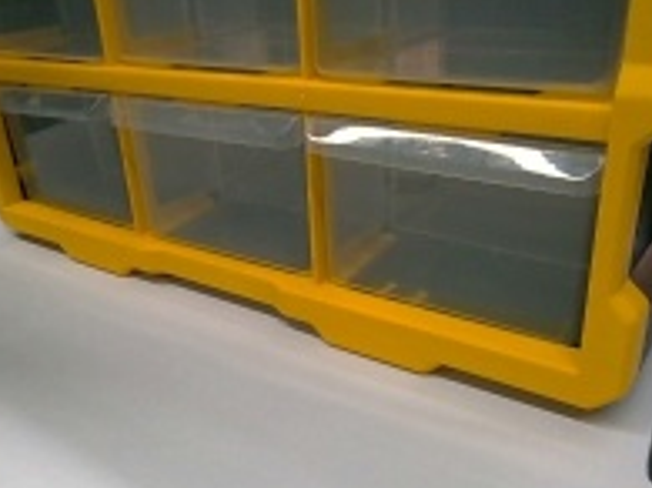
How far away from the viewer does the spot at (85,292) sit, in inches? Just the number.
15.7
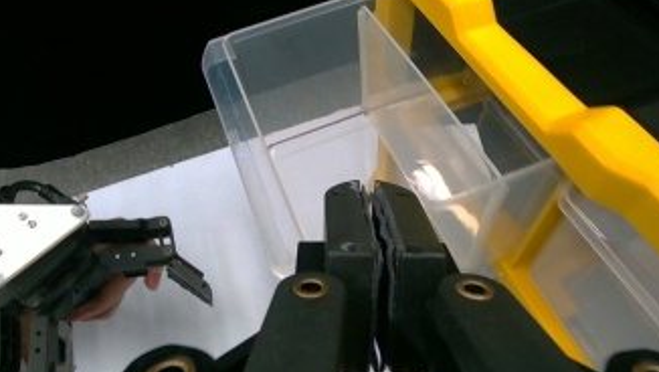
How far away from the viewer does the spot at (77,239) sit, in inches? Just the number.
11.0
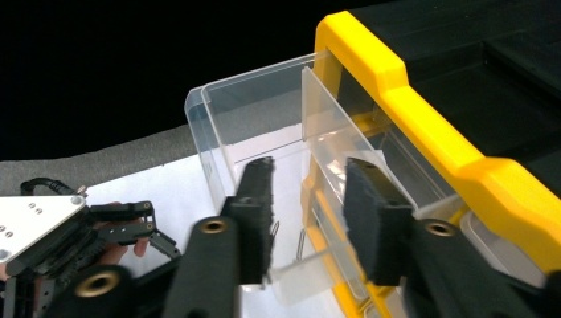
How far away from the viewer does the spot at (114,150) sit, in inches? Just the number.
49.3
